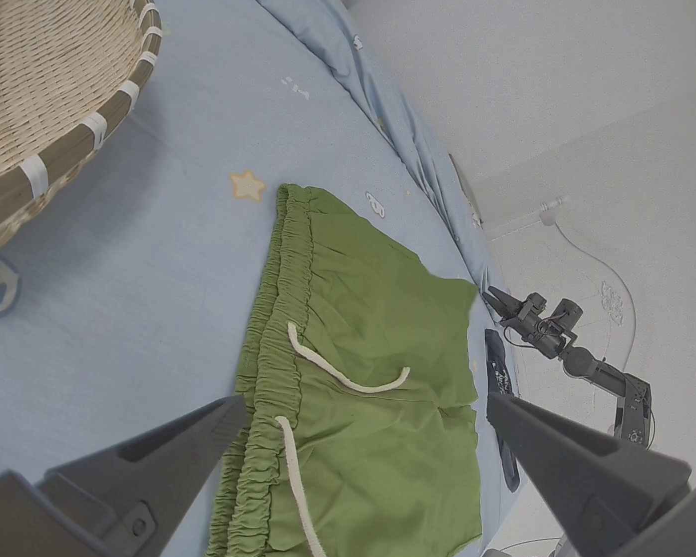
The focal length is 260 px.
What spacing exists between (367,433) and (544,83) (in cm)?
200.5

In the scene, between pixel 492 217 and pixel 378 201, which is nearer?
pixel 378 201

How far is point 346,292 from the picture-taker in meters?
0.225

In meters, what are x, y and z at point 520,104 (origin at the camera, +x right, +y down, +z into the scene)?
(1.097, -1.114, 1.240)

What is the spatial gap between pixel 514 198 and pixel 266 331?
1926 millimetres

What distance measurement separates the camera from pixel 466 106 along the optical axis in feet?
4.332

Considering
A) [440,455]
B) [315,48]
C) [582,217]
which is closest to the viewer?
[440,455]

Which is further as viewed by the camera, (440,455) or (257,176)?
(440,455)

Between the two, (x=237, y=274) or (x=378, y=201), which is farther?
(x=378, y=201)

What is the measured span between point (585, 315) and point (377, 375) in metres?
1.341

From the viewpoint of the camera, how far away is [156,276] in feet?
0.455

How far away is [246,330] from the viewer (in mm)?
175

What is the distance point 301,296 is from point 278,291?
1.9cm

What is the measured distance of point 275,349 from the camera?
171 mm

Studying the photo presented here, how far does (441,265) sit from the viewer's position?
58.9 cm

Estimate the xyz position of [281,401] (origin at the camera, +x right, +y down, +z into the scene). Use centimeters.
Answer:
(-4.3, 7.8, 15.4)

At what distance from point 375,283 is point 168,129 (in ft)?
0.726

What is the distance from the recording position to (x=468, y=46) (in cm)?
101.1

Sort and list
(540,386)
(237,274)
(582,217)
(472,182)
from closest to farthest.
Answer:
(237,274)
(540,386)
(582,217)
(472,182)

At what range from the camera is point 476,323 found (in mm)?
687

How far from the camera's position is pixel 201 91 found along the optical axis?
197mm

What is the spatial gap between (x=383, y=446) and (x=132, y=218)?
0.957ft

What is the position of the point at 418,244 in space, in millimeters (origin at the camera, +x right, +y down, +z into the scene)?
(142, -69, 510)
